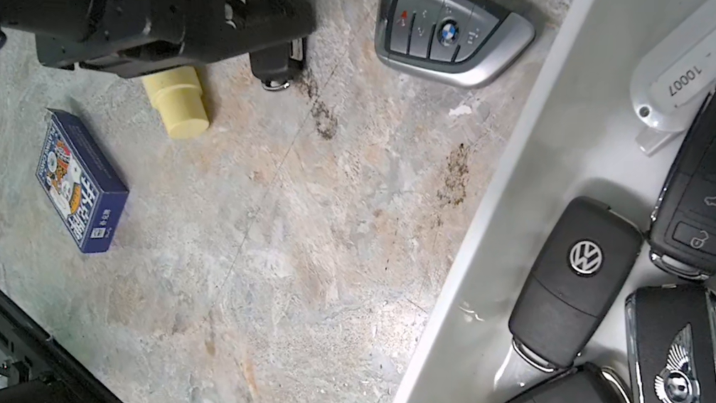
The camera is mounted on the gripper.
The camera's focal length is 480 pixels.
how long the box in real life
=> 10.0 cm.
